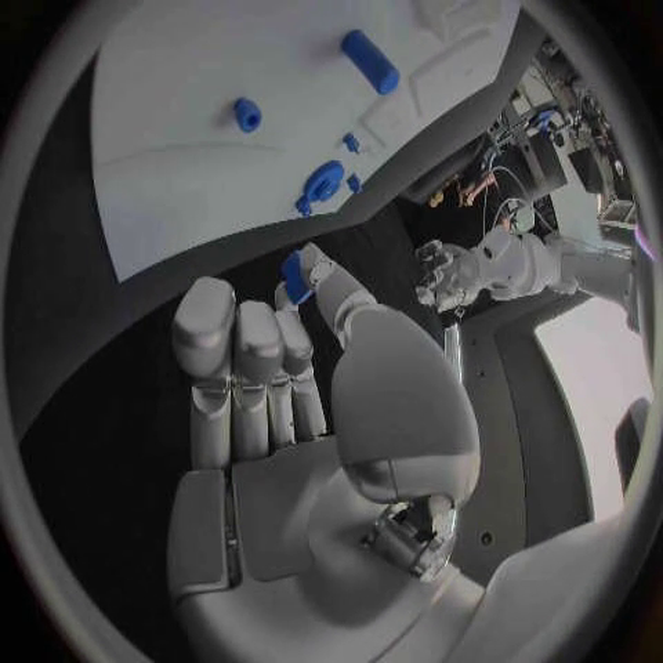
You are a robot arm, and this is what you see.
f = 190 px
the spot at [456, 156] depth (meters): 0.892
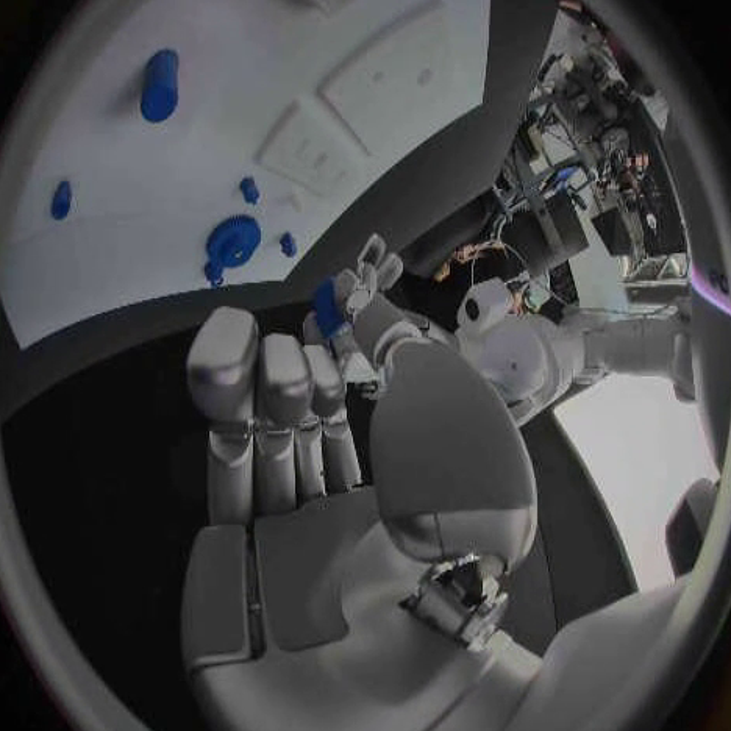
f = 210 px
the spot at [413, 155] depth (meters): 0.236
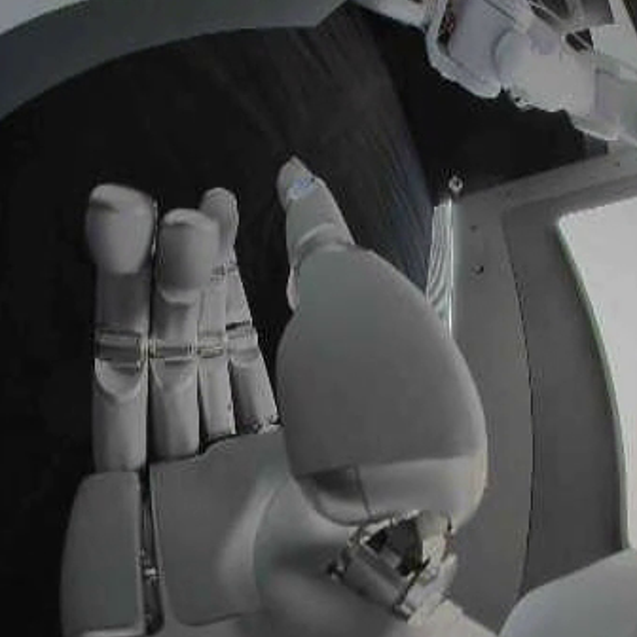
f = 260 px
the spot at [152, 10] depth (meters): 0.161
